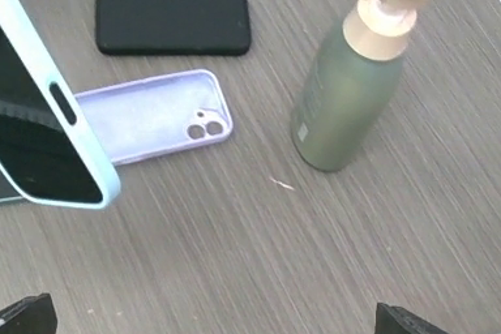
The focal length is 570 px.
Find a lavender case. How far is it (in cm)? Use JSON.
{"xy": [155, 116], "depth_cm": 52.1}
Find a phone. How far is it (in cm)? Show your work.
Position in the image: (155, 20)
Endpoints: (95, 21), (249, 21)
Span in pixels = 249 - 95 = 154 px
Real span ≈ 15.0 cm
Distance = focal length · real span / span in pixels = 570 · 15.0 / 154 = 55.5 cm
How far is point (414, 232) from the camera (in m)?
0.515
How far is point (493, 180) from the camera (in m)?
0.542
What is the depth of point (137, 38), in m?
0.537
